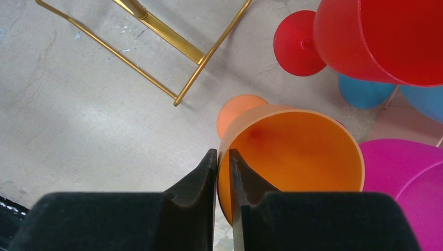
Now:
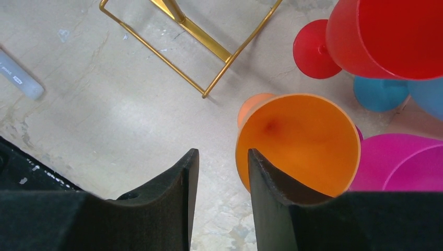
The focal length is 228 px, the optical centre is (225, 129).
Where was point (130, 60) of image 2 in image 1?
[87, 63]
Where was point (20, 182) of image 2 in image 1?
out of view
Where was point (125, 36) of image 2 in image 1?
[78, 35]
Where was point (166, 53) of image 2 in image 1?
[130, 53]
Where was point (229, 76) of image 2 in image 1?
[204, 78]
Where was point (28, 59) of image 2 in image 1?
out of view
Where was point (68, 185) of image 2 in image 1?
[23, 213]
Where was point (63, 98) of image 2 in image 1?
[7, 111]
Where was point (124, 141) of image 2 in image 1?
[88, 158]
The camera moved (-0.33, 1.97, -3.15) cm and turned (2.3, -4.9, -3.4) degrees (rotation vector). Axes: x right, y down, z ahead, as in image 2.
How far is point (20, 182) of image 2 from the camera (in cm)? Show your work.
Same point in image 1: out of view, so can't triangulate
Depth by eye: about 33.6 cm
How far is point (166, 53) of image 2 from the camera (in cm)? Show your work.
Same point in image 1: (130, 53)
Lens distortion: small
Corrected for the turn = (130, 53) rotated by (-2.3, 4.9, 3.4) degrees = (157, 60)
Parallax in x = 157 - 166 = -9 px, too small to triangulate
Depth by eye: about 30.2 cm
